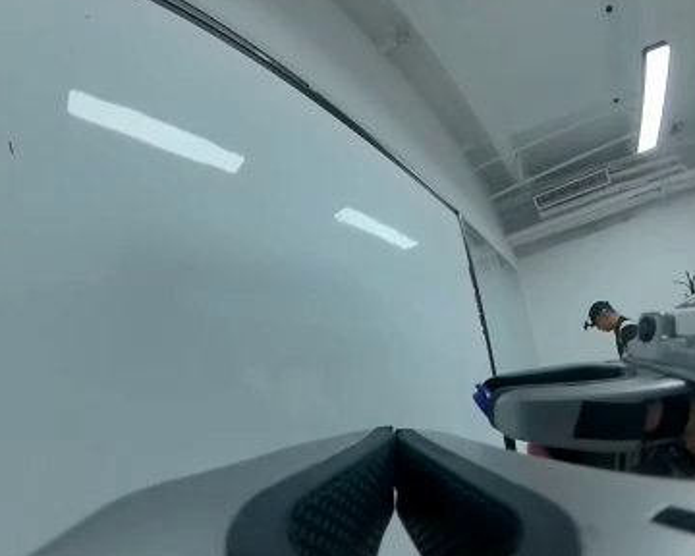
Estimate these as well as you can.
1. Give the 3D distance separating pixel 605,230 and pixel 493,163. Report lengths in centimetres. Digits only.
191.6
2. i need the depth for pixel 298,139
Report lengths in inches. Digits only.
14.1
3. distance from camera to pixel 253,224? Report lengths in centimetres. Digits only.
27.5
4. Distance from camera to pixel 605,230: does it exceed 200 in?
No
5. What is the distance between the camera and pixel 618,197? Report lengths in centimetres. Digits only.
255.1
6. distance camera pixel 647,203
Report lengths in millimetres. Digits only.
2644
